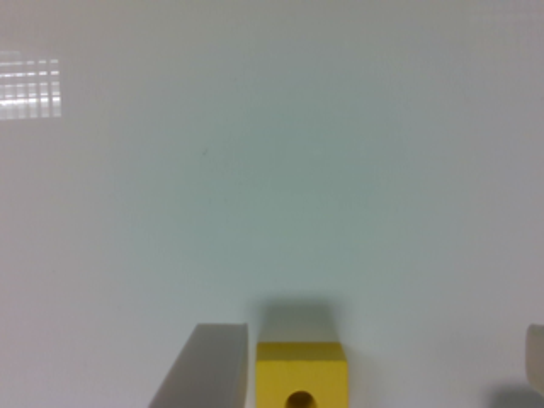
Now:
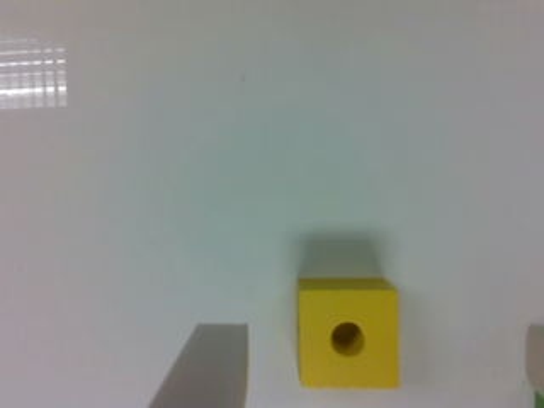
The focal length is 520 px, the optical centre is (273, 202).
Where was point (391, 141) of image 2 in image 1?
[347, 212]
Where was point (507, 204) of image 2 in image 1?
[456, 272]
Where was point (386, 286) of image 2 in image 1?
[338, 356]
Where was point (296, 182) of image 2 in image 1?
[256, 250]
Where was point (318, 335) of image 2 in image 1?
[273, 403]
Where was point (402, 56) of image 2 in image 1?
[356, 132]
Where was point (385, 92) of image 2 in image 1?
[340, 165]
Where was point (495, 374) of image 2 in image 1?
out of view
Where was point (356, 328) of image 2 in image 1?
[309, 396]
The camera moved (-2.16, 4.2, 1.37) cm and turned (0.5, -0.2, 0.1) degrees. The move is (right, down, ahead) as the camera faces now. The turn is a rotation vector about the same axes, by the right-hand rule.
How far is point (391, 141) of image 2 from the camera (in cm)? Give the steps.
Match in image 1: (347, 212)
Lens distortion: small
With the camera's turn undone = (347, 212) rotated by (-0.5, 0.2, -0.1) degrees = (349, 216)
Shift in y = 216 - 141 = 75 px
Pixels from centre = 216 - 202 = 14 px
Depth = (focal length · move down - pixels from centre · move ahead) / shift = (520 · 4.2 - 14 · 1.37) / 75 = (2184 - 19.18) / 75 = 2164.82 / 75 = 28.9 cm
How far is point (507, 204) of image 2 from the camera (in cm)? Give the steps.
Match in image 1: (456, 272)
Lens distortion: small
With the camera's turn undone = (456, 272) rotated by (-0.5, 0.2, -0.1) degrees = (458, 276)
Shift in y = 276 - 204 = 72 px
Pixels from centre = 276 - 202 = 74 px
Depth = (focal length · move down - pixels from centre · move ahead) / shift = (520 · 4.2 - 74 · 1.37) / 72 = (2184 - 101.38) / 72 = 2082.62 / 72 = 28.9 cm
